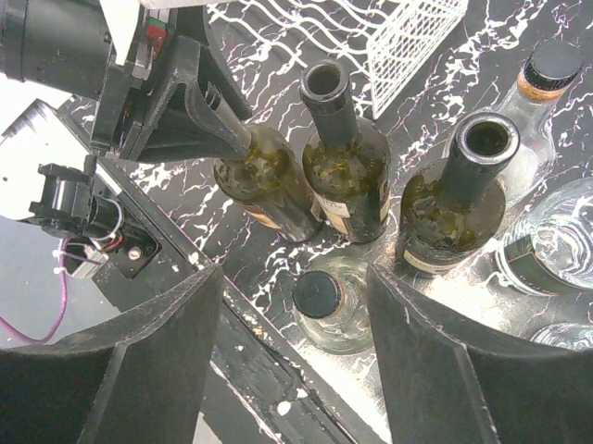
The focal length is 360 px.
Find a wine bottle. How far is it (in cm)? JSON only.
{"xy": [330, 312], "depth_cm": 20.7}
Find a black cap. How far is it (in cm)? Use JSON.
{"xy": [554, 64], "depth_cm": 21.2}
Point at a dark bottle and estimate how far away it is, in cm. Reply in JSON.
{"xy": [266, 182], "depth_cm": 30.2}
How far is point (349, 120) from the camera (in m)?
0.23
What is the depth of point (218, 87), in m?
0.23
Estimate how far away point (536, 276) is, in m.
0.34
